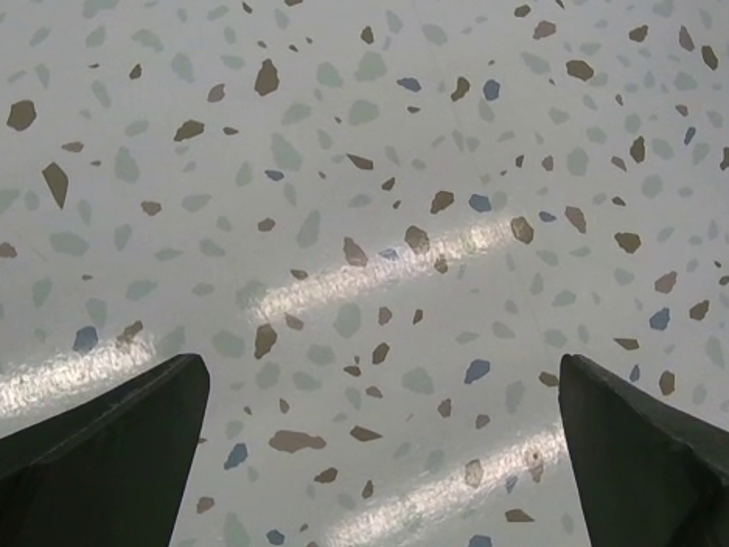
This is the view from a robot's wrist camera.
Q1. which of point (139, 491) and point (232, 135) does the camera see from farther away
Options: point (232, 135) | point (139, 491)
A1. point (232, 135)

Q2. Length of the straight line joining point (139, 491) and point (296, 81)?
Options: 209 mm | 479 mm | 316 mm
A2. 316 mm

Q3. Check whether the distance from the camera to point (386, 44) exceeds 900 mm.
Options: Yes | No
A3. No

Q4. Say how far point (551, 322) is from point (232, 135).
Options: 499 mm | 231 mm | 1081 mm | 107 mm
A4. 231 mm

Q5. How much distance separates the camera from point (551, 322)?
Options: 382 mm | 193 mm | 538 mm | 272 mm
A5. 382 mm

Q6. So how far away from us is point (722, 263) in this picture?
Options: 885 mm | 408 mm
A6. 408 mm

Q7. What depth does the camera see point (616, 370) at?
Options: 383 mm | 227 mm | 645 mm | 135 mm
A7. 383 mm

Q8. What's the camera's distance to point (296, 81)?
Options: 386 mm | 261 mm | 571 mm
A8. 386 mm

